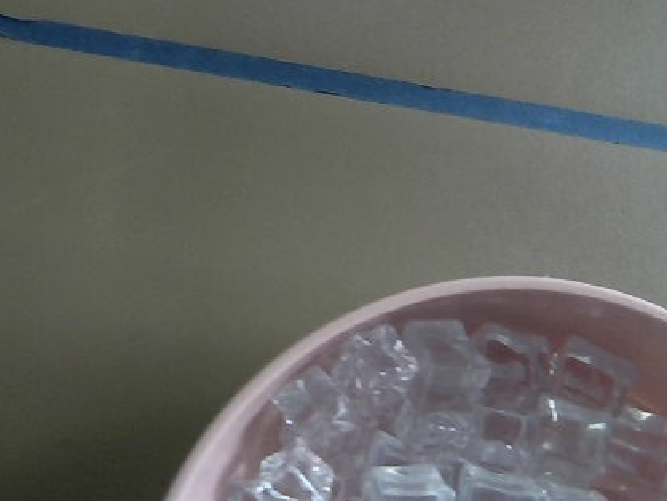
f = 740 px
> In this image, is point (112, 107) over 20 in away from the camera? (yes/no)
no
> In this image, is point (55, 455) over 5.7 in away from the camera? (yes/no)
yes
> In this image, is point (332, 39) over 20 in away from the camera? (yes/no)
no
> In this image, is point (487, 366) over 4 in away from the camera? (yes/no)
yes
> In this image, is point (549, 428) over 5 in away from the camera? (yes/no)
yes
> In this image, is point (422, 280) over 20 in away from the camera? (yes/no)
no
